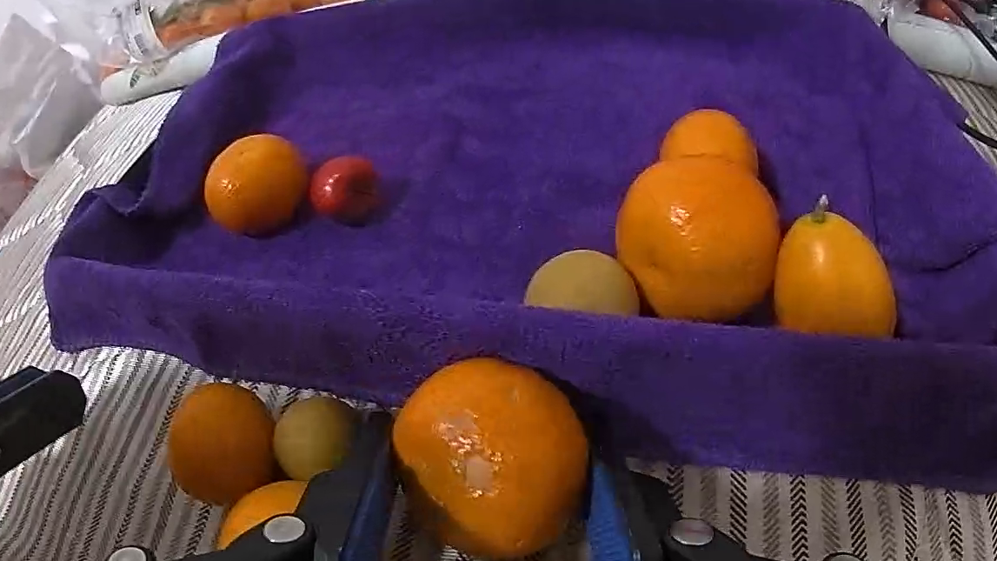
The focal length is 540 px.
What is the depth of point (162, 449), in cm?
14.8
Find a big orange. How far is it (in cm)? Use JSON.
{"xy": [699, 237], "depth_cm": 11.3}
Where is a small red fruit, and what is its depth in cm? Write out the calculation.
Position in the image: (344, 189)
Opposite edges: (344, 156), (344, 222)
Size in the image = 222 − 156 = 66 px
Real size ≈ 2.3 cm
Distance = focal length × real size / size in the image = 540 × 2.3 / 66 = 18.8 cm
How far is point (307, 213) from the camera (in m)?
0.20
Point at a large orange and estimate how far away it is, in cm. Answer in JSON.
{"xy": [490, 450], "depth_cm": 9.3}
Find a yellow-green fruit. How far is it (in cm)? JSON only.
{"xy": [314, 437], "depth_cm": 11.9}
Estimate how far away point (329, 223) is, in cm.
19.2
